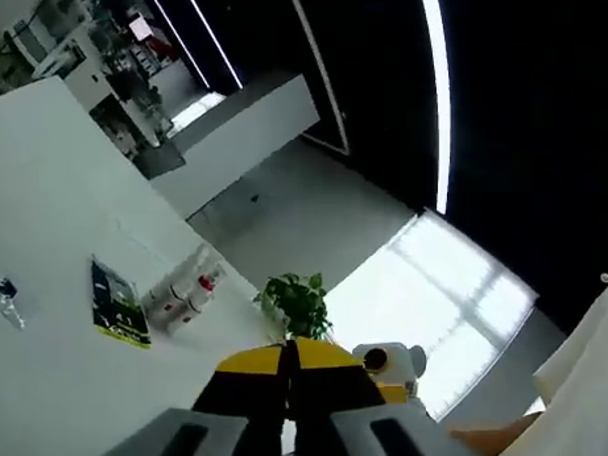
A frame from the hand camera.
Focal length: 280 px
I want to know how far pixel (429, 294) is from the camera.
Pixel (429, 294) sits about 2.561 m away.
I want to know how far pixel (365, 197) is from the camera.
Pixel (365, 197) sits about 3.457 m away.
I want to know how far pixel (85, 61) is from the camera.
Pixel (85, 61) sits about 1.396 m away.
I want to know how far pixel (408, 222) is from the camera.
Pixel (408, 222) sits about 3.087 m away.
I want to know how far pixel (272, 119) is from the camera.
Pixel (272, 119) sits about 3.125 m away.
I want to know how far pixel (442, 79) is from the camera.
Pixel (442, 79) sits about 1.496 m away.
